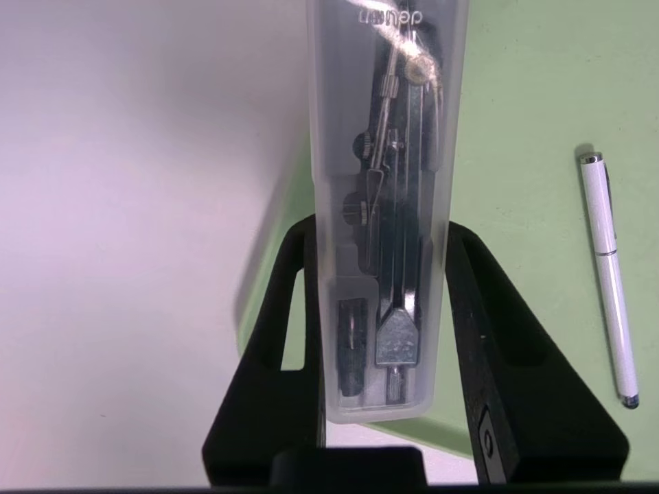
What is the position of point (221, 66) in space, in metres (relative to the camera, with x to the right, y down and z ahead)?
(-0.046, -0.078, 0.192)

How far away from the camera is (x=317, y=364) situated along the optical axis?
0.103 meters

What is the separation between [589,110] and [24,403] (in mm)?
318

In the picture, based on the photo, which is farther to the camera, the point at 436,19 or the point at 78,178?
the point at 78,178

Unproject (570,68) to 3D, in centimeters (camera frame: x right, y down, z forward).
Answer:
(10.4, -7.7, 18.6)

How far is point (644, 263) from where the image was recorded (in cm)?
20.9

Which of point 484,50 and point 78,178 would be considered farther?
point 78,178

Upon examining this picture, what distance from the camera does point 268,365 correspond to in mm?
102

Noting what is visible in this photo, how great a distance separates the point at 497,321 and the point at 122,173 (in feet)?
0.576

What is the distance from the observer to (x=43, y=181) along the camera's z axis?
0.208 m

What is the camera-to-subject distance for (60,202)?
8.27 inches

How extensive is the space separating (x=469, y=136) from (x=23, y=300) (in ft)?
0.753

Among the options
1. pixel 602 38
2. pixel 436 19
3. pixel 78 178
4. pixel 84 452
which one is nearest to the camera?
pixel 436 19

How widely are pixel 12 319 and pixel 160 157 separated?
0.116 meters

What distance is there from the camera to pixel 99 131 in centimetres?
20.1

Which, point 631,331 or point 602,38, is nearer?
point 602,38

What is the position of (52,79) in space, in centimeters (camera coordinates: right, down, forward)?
(-12.0, -7.2, 19.5)

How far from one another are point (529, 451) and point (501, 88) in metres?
0.158

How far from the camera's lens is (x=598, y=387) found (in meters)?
0.229

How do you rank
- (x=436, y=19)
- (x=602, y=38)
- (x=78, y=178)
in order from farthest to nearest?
(x=78, y=178) → (x=602, y=38) → (x=436, y=19)

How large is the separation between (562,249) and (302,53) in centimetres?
15.1

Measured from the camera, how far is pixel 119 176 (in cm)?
20.6

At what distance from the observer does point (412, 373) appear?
155 millimetres
